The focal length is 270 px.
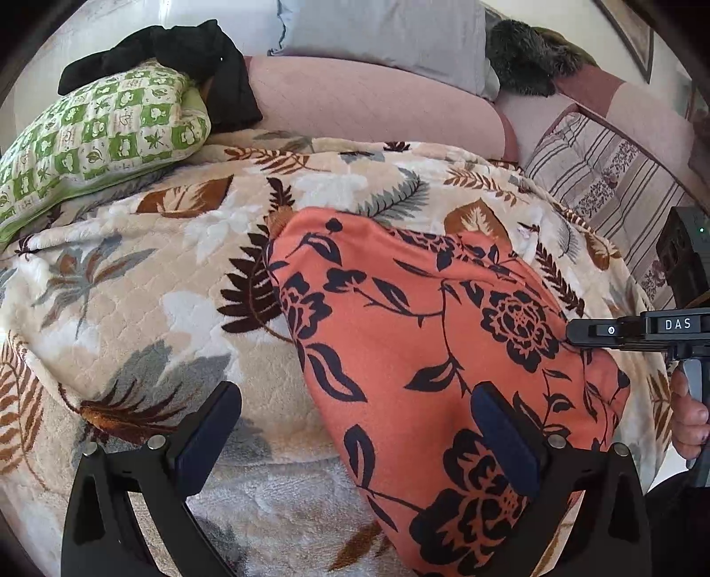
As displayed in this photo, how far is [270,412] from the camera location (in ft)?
0.49

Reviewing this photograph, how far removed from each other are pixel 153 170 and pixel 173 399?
0.36m

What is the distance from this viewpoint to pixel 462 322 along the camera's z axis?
0.15 meters

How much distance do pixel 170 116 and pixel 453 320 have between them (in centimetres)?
40.8

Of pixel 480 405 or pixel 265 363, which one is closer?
pixel 480 405

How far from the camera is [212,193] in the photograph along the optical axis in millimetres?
282

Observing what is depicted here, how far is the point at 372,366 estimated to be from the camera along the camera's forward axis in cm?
12.0

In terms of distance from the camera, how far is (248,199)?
0.953ft

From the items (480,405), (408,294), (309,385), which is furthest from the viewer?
(408,294)

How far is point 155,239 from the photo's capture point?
0.22 metres

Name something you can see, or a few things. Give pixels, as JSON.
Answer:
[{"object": "crumpled black garment", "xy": [178, 49]}, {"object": "green-and-white checked pillow", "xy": [98, 138]}]

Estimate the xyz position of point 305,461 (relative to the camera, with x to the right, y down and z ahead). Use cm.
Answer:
(-2.6, 8.5, 12.9)

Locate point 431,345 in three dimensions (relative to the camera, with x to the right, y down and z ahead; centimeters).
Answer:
(4.0, 2.1, 13.6)

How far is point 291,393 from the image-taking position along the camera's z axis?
0.16 m

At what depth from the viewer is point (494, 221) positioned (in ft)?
1.25

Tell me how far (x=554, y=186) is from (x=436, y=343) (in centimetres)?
71.4

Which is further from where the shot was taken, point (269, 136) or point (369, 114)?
point (369, 114)

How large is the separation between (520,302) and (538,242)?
28.0cm
